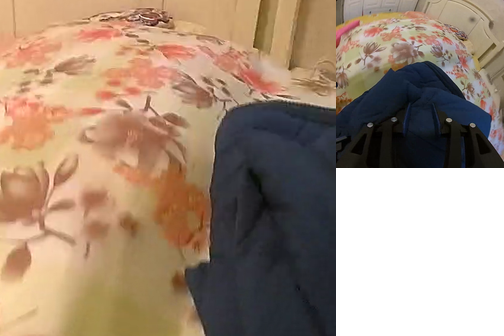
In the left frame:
The spot at <274, 20> nearer to the lens than the bed @ <9, 238>?
=> No
Find the depth of the spot at <22, 243>. [centimetres]
=> About 17.2 cm
Could you figure out which of the spot at <37, 326> and the spot at <74, 55> is farther away?
=> The spot at <74, 55>
